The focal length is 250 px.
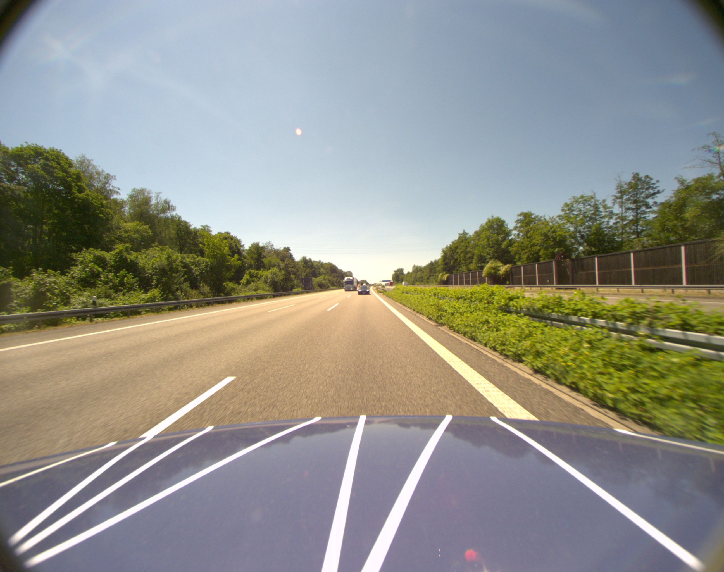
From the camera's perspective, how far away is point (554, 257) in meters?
35.8

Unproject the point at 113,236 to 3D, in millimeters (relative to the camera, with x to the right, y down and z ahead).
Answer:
(-36477, -7550, 37118)

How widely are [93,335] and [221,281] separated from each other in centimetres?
2182

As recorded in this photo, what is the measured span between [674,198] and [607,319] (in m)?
29.2

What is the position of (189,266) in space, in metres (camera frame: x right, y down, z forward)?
(-17.72, -2.24, 25.86)

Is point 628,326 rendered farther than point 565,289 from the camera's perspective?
No

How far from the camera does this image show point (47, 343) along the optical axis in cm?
842

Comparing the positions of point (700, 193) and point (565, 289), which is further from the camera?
point (565, 289)

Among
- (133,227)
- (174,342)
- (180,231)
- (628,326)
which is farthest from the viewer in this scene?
(180,231)

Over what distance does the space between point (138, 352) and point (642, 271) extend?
113ft

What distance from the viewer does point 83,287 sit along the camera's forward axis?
1837 centimetres

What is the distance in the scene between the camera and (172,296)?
2155 cm

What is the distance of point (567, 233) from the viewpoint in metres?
31.3

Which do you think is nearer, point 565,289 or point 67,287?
point 67,287

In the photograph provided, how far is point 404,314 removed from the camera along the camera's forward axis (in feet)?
45.3

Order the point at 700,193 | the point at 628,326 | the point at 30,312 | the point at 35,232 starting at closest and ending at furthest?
1. the point at 628,326
2. the point at 30,312
3. the point at 700,193
4. the point at 35,232

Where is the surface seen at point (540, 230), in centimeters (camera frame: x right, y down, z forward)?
(2647, -868, 3793)

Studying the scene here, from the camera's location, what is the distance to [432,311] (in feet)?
39.7

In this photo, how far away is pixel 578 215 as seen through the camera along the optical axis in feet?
103

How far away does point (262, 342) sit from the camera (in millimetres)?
7678

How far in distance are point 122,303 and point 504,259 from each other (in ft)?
189

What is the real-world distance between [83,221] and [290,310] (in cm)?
3345

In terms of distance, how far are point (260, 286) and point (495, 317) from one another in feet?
129
